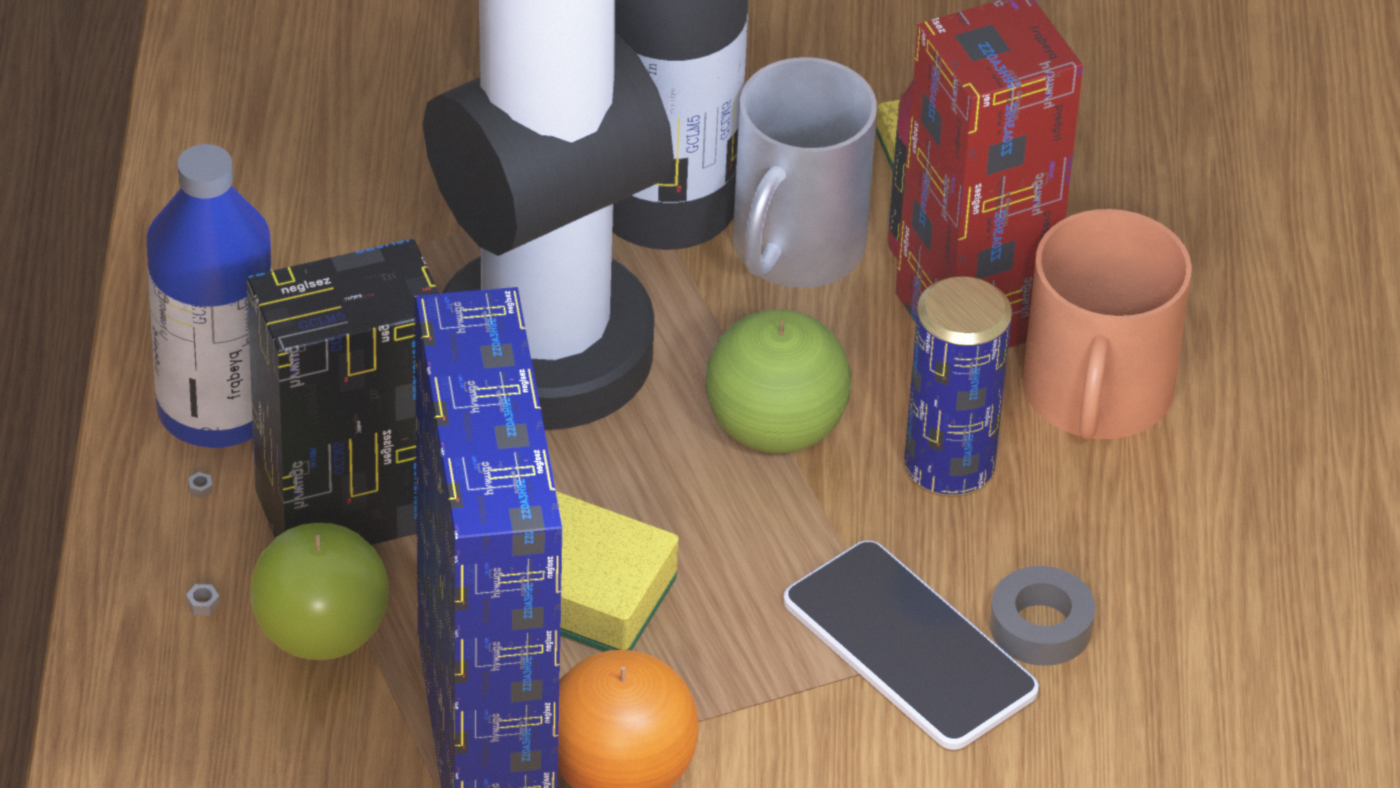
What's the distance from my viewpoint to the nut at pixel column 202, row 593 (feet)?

9.8

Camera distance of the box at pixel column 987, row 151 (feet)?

9.9

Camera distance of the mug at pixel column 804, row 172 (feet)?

10.2

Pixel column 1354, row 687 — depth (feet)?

9.8

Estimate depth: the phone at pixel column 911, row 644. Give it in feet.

9.8

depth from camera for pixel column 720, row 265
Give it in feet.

10.5

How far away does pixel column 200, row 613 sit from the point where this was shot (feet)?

9.8

